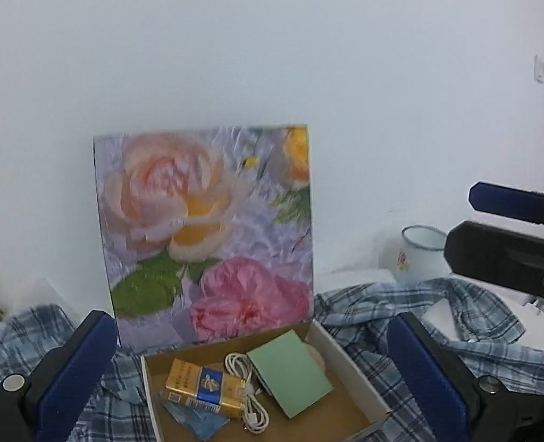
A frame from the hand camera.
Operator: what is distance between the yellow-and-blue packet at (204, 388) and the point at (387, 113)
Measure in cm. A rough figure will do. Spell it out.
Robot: Fifty-four centimetres.
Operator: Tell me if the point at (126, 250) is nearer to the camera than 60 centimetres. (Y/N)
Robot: Y.
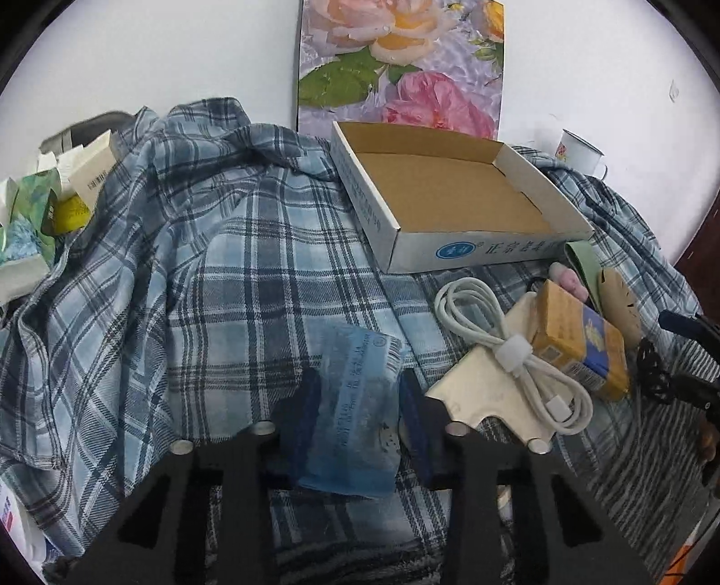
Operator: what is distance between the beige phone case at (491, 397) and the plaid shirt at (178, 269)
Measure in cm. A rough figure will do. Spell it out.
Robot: Twenty-one centimetres.
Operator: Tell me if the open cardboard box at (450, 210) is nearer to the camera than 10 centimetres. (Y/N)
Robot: N.
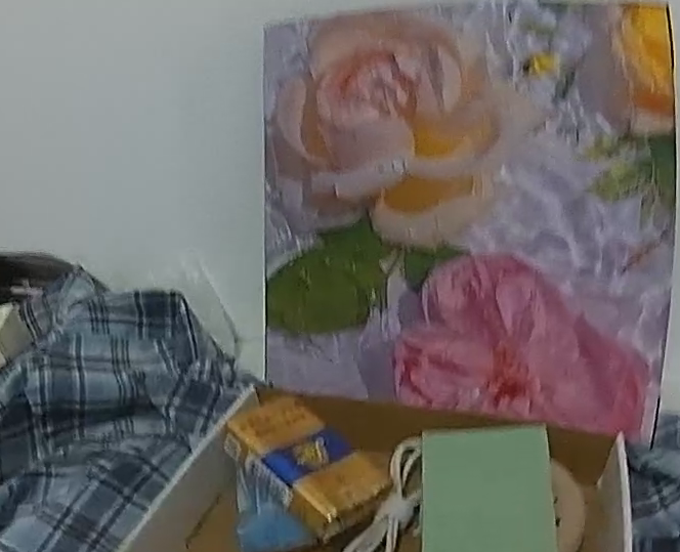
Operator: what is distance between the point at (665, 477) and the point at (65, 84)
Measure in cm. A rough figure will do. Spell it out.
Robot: Sixty-three centimetres.
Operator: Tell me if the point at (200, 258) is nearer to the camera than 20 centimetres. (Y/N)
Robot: N.
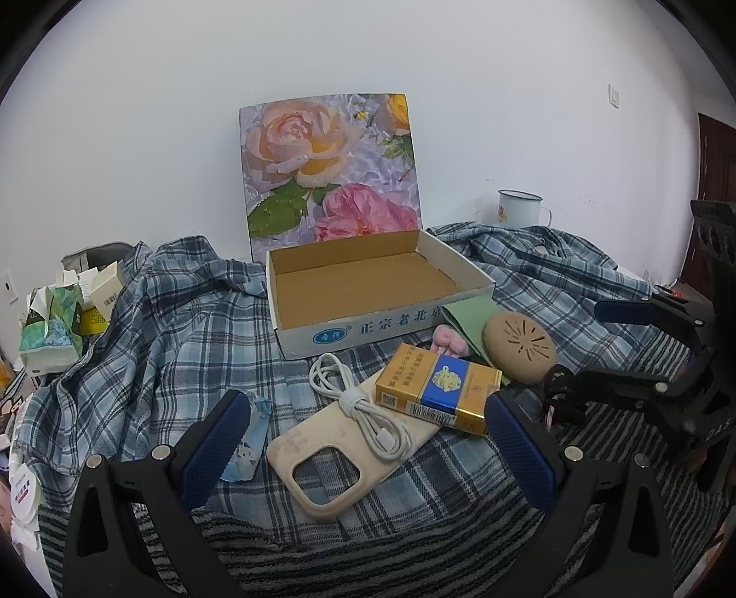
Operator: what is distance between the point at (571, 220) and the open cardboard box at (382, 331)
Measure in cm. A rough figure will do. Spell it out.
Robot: Eighty-eight centimetres.
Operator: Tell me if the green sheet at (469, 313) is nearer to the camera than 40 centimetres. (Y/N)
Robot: Y.
